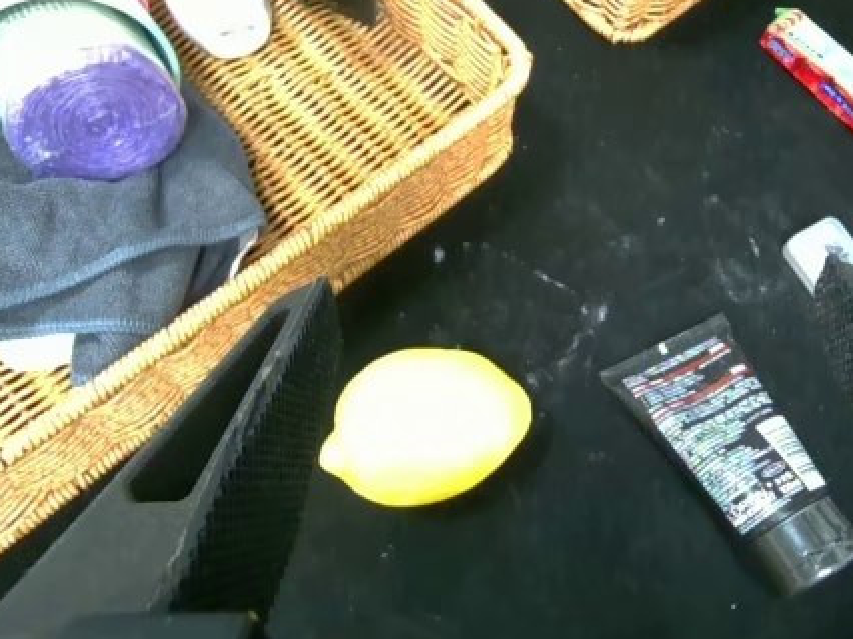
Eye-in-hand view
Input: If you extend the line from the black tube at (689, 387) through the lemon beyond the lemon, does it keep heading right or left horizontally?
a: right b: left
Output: b
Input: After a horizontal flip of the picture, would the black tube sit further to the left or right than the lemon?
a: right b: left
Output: b
